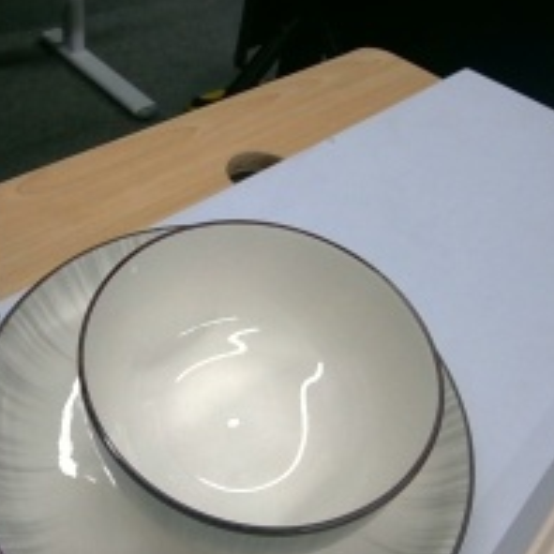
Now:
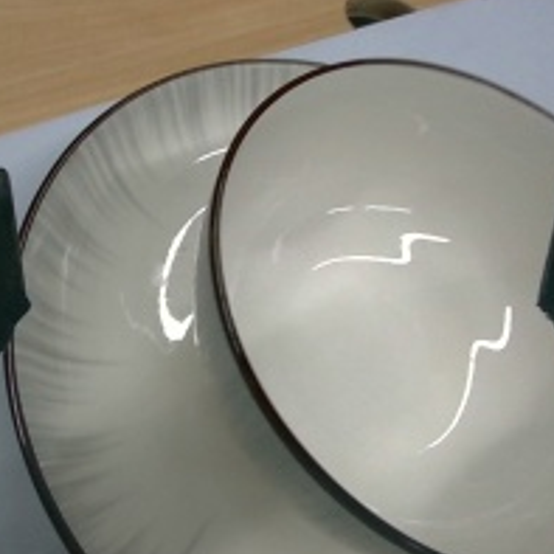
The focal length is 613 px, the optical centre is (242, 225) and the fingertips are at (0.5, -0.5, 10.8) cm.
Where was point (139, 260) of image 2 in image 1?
[61, 391]
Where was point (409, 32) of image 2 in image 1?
[271, 181]
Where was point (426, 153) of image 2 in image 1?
[247, 276]
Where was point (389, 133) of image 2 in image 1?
[221, 268]
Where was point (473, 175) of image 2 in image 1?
[288, 285]
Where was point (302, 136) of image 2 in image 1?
[154, 283]
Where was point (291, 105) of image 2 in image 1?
[140, 263]
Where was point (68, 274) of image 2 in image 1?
[8, 408]
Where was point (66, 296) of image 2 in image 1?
[7, 424]
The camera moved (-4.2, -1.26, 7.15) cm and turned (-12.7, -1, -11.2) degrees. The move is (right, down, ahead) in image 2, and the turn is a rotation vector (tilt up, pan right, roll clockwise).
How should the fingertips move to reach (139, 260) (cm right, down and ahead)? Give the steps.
In image 1: (61, 391)
Lens distortion: small
Corrected for the turn = (61, 391) rotated by (12.7, 1, 11.2) degrees = (63, 216)
Shift in x = 63 − 139 = -76 px
Pixels from centre = 63 − 242 = -179 px
Depth = (focal length × move right − pixels from centre × move ahead) ÷ shift = (613 × (-4.2) − (-179) × 7.15) ÷ (-76) = (-2574.6 − (-1279.85)) ÷ (-76) = -1294.75 ÷ (-76) = 17.0 cm
Right of the camera = (x − centre x) × depth ÷ focal length = (139 − 242) × 17.0 ÷ 613 = -2.9 cm
Down from the camera = (y − centre y) × depth ÷ focal length = (260 − 225) × 17.0 ÷ 613 = 1.0 cm
From the fingertips = (right, down, depth) − fingertips = (-2.9, 1.0, 17.0) − (0.5, -0.5, 10.8) = (-3.4, 1.5, 6.2) cm
Is that point where the fingertips would close? no
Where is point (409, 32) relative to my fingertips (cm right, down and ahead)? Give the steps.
In image 1: (271, 181)
Lens distortion: small
Corrected for the turn = (271, 181) rotated by (12.7, 1, 11.2) degrees = (305, 49)
Shift in x = 305 − 409 = -104 px
Pixels from centre = 305 − 242 = 63 px
Depth = (focal length × move right − pixels from centre × move ahead) ÷ shift = (613 × (-4.2) − 63 × 7.15) ÷ (-104) = (-2574.6 − 450.45) ÷ (-104) = -3025.05 ÷ (-104) = 29.1 cm
Right of the camera = (x − centre x) × depth ÷ focal length = (409 − 242) × 29.1 ÷ 613 = 7.9 cm
Down from the camera = (y − centre y) × depth ÷ focal length = (32 − 225) × 29.1 ÷ 613 = -9.2 cm
From the fingertips = (right, down, depth) − fingertips = (7.9, -9.2, 29.1) − (0.5, -0.5, 10.8) = (7.4, -8.7, 18.3) cm
Is that point where the fingertips would close? no
